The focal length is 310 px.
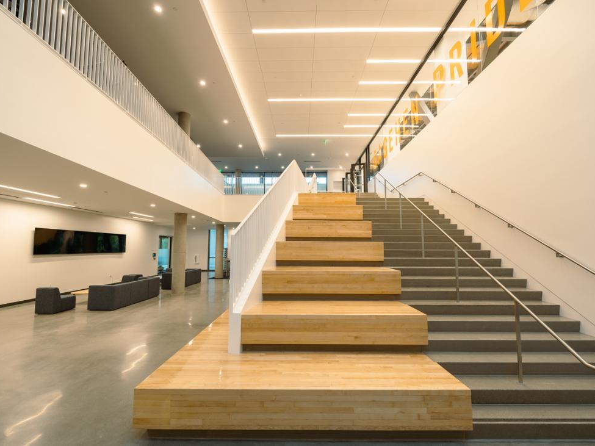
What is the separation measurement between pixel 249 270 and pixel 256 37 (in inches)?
272

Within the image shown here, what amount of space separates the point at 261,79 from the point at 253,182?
1513 cm

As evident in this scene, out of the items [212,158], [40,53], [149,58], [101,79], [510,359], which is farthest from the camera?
[212,158]

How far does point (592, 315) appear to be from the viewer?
12.6ft

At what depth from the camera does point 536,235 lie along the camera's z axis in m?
4.69

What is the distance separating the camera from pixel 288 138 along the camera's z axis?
1581cm

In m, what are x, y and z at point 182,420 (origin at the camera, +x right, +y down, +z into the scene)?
(-0.98, 1.68, 2.63)

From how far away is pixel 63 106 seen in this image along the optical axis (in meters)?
4.60

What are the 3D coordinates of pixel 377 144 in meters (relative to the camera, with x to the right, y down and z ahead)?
(3.80, -3.74, 14.99)

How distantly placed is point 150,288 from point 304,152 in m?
11.6

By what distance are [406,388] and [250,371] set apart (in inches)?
55.9

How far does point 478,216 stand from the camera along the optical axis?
6.23 metres

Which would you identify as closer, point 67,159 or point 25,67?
point 25,67

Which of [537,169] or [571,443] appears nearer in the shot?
[571,443]

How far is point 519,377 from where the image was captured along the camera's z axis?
313 cm

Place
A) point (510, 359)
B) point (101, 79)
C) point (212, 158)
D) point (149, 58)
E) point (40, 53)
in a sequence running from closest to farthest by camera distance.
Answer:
point (510, 359) < point (40, 53) < point (101, 79) < point (149, 58) < point (212, 158)

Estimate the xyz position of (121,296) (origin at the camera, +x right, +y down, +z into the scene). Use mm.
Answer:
(-5048, 2099, 8831)

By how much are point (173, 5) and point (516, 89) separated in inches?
267

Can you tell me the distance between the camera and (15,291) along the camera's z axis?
9.32 meters

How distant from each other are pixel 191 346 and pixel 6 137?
345cm

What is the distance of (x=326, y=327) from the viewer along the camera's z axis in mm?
3502

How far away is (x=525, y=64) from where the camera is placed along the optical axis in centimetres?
502

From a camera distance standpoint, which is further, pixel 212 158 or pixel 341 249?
pixel 212 158
